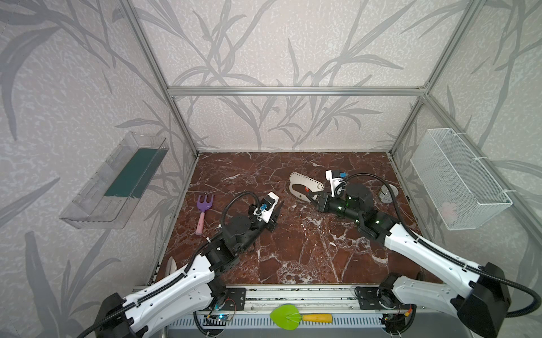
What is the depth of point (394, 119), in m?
1.123
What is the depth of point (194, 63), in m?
0.885
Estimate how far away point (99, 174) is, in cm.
63.5
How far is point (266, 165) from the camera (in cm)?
117.6
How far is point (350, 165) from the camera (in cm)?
117.8
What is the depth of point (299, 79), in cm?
95.1
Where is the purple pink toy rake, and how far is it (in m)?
(205, 205), 0.992 m
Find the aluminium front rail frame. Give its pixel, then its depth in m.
(254, 297), 0.768 m
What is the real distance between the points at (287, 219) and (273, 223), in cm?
35.4
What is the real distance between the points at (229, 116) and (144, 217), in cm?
60.6
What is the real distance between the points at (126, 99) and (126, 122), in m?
0.087
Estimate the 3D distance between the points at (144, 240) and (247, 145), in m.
0.687
